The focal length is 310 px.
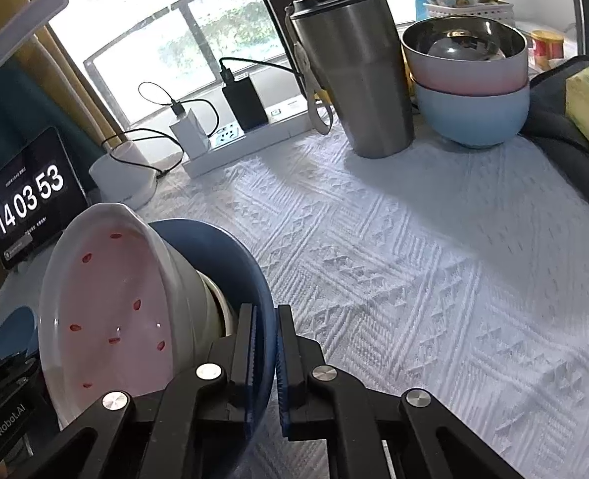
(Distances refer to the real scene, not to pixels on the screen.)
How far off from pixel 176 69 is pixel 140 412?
77.50 inches

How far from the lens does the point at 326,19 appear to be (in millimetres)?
186

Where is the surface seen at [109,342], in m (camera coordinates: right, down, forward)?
(-0.109, 0.062, 0.149)

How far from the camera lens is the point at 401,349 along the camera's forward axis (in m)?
0.155

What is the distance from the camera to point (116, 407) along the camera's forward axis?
58 mm

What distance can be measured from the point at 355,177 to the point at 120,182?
33.1 centimetres

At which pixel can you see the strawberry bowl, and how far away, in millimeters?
[109,305], 150 millimeters

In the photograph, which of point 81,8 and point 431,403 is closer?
point 431,403

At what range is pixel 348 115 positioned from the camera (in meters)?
0.260

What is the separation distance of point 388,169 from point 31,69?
0.515 m

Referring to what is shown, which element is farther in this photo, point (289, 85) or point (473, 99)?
point (289, 85)

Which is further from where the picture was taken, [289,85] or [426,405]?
[289,85]

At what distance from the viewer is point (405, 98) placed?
239mm

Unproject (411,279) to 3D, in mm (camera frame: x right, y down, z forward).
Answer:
(75, 25, 182)

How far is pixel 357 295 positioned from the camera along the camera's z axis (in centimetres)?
18.9

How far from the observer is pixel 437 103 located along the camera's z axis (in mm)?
210

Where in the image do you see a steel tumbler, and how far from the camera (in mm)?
(356,73), 218 mm

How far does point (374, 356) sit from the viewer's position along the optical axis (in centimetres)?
15.8

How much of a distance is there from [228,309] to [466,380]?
0.420 feet
